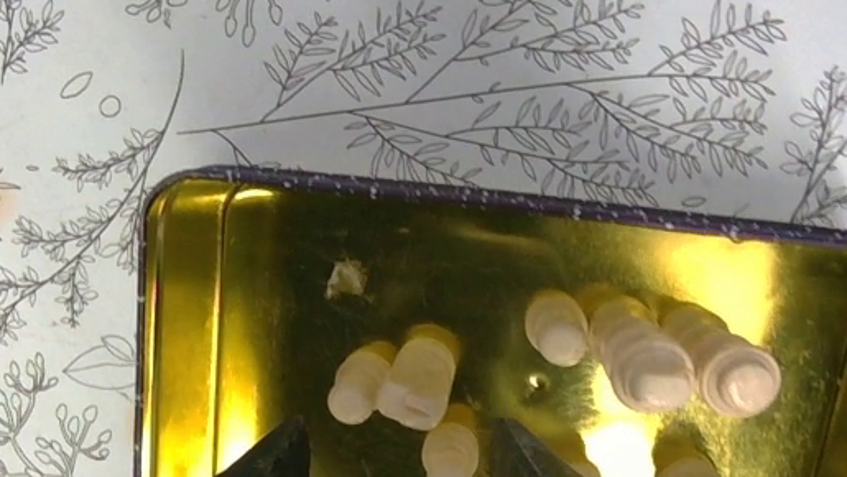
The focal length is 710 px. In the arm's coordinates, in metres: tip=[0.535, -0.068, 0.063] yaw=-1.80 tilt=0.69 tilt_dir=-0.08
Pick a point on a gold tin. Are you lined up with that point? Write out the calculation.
Gold tin: pixel (303, 263)
Spot straight below the gripper: (411, 410)
Gap right in the image ~ -0.035 m
Gap up in the image ~ 0.032 m
Image right, in the arm's axes = (cos(yaw), sin(yaw)) = (cos(-1.80), sin(-1.80)) = (-0.227, -0.974)
Image up, in the arm's axes = (-sin(yaw), cos(yaw)) = (0.974, -0.227)
Move = gap right * image right + gap up * image up = -0.035 * (-0.227, -0.974) + 0.032 * (0.974, -0.227) = (0.039, 0.027) m
New position = tip + move = (0.535, -0.068) + (0.039, 0.027) = (0.574, -0.041) m
Length of the move = sqrt(0.039**2 + 0.027**2) = 0.047 m
Lined up (within 0.02 m)? 0.047 >= 0.02, so no
